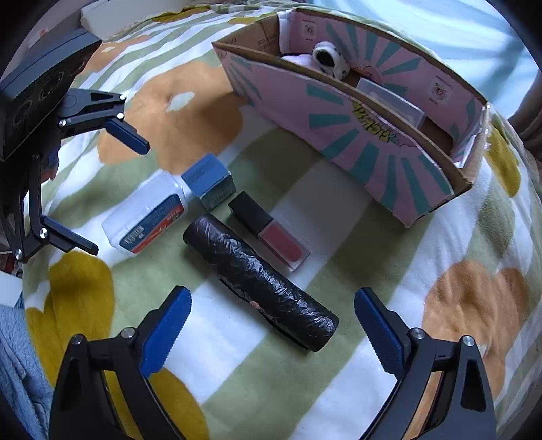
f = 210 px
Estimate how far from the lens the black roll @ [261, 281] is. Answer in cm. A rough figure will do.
14 cm
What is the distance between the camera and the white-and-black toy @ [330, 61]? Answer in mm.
194 mm
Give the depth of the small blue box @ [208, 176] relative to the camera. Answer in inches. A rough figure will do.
6 in
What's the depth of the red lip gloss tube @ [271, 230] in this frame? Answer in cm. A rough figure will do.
16 cm
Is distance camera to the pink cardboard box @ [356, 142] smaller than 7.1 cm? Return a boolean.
false
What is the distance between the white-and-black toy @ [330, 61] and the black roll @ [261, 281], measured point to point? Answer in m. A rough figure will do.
0.27 m
